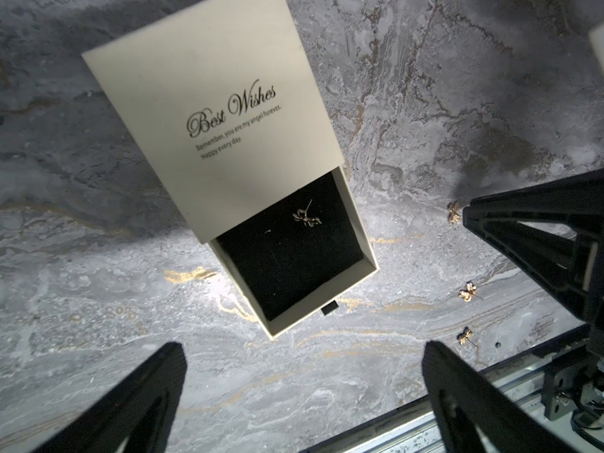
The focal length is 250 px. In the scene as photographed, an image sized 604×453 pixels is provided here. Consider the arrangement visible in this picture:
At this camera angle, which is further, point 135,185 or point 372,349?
point 372,349

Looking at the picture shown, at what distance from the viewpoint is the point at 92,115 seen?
12.2 cm

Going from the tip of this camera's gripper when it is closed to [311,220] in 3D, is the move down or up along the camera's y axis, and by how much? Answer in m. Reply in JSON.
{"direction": "up", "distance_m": 0.049}

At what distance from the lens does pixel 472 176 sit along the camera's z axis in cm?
19.1

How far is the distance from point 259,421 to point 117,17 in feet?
0.82

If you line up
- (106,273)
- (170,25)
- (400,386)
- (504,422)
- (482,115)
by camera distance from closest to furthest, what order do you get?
(504,422) < (170,25) < (106,273) < (482,115) < (400,386)

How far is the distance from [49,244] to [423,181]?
0.23 metres

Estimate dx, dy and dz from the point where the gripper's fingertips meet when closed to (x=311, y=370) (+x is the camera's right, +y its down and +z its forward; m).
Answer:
(0.006, 0.057, 0.102)

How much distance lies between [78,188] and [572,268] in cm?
27.0

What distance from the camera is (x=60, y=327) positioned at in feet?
0.48

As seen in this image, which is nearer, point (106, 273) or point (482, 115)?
point (106, 273)

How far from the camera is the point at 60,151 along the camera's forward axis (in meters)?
0.12

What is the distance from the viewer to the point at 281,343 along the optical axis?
0.608 ft

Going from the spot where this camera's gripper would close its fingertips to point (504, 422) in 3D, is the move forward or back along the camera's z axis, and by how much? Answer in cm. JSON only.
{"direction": "back", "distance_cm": 3.6}

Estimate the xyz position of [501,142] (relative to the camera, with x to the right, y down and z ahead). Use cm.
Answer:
(15.5, -6.1, 19.1)

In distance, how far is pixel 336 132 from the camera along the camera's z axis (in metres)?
0.15

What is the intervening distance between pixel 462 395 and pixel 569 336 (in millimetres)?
340

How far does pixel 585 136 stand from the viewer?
0.700 ft

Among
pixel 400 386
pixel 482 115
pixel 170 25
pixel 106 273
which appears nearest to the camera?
pixel 170 25

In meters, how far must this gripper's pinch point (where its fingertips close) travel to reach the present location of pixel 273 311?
0.06

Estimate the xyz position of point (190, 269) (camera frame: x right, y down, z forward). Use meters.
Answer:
(-0.067, 0.024, 0.154)

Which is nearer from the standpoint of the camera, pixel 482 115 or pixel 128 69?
pixel 128 69

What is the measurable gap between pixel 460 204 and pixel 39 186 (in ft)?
0.86

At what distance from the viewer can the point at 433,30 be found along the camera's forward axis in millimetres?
154

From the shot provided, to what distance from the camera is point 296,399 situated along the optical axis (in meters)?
0.20

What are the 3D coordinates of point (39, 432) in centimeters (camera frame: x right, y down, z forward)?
(-15.6, 11.4, 15.8)

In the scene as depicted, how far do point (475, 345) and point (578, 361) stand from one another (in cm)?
15.0
